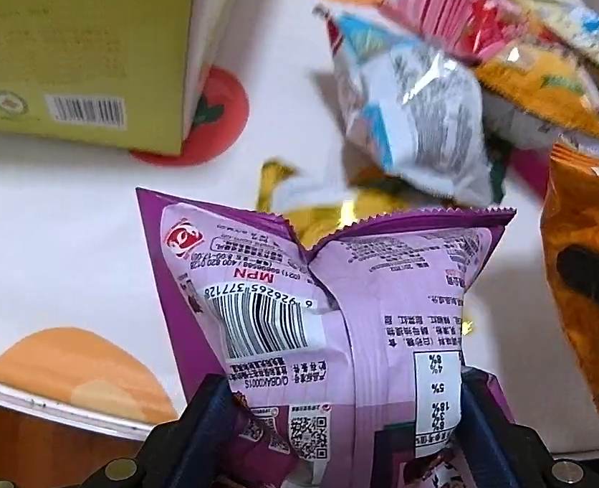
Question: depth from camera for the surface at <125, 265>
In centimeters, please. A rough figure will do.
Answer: 21 cm

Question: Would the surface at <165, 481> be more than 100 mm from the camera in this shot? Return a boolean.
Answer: False

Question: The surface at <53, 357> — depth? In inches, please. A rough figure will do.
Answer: 7 in

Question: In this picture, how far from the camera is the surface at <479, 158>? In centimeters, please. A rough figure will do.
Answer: 23 cm

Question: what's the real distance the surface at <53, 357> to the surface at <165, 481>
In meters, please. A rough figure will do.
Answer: 0.14 m

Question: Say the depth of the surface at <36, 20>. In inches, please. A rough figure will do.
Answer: 6 in

